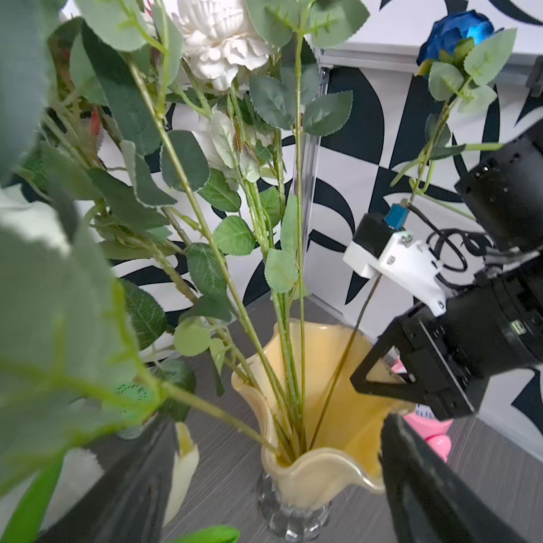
> how wide would u say the leaf at (x=326, y=116) is
about 3.5cm
> Report the depth value at the yellow vase.
about 20.9cm
> What's the depth of the leaf at (x=326, y=116) in this frame?
about 22.5cm
> Roughly how far is the yellow vase at (x=341, y=462) from the blue bloom at (x=461, y=25) in the actual scene?
about 37.3cm
